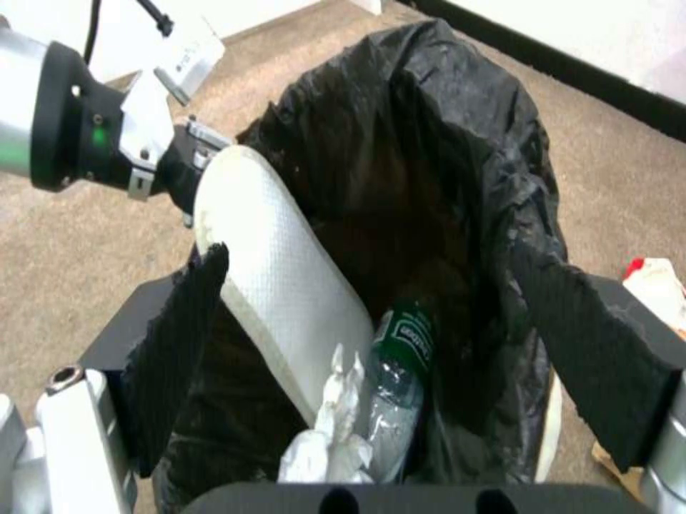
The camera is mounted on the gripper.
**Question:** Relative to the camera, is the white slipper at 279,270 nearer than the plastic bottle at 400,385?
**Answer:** yep

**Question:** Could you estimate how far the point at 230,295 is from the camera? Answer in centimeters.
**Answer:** 19.6 centimeters

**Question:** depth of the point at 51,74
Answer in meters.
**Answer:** 0.194 meters

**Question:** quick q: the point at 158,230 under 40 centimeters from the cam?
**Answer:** nope

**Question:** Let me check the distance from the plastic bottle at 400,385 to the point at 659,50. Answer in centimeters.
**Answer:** 83.4 centimeters

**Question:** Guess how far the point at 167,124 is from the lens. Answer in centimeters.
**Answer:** 22.6 centimeters

